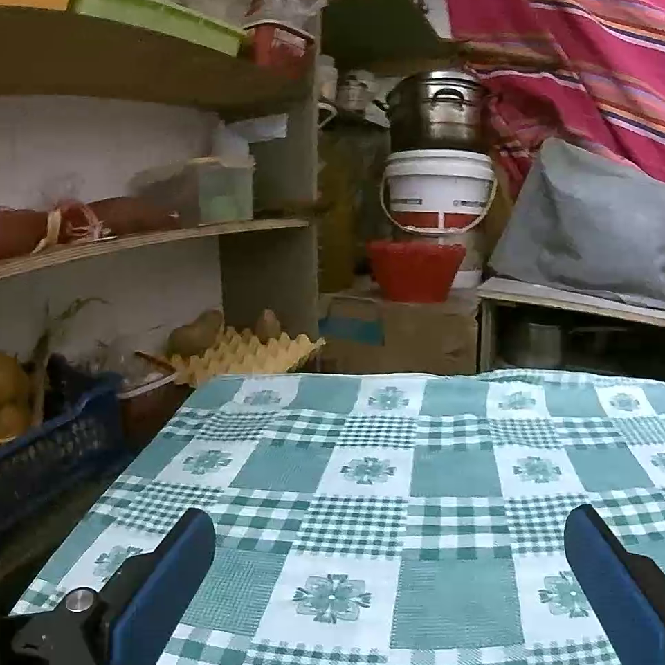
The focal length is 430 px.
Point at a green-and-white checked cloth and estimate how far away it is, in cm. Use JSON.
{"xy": [388, 659], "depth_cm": 20.8}
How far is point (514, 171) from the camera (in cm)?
114.0
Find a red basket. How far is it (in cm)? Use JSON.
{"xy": [412, 271], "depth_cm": 89.9}
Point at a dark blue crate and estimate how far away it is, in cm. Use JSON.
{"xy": [73, 443], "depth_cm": 42.1}
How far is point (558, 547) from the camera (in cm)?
29.0
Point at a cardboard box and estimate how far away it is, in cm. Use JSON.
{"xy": [369, 333], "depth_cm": 90.9}
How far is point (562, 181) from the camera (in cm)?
85.6
